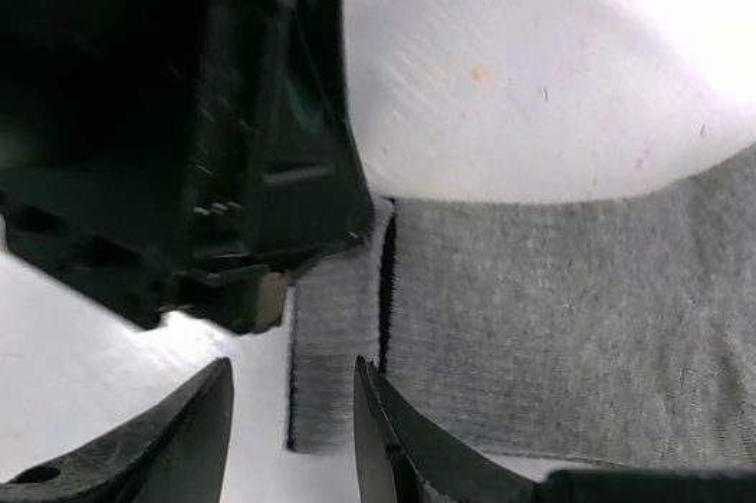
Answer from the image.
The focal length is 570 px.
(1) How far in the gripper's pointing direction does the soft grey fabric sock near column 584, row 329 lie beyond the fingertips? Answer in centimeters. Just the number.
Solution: 2.9
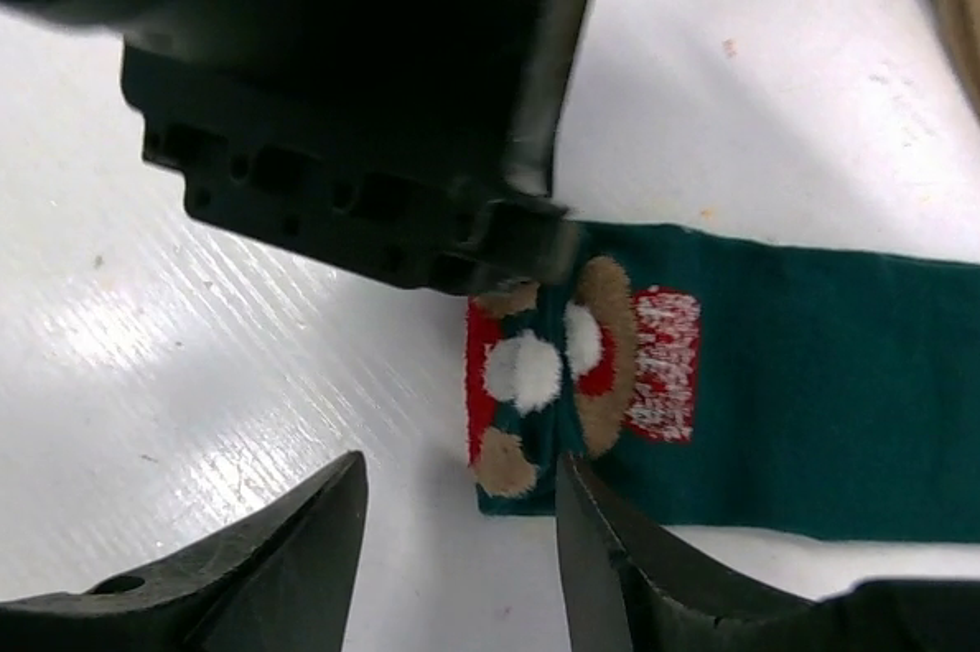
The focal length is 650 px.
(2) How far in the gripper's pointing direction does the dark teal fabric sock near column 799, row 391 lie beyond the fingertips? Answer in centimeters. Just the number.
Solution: 3.7
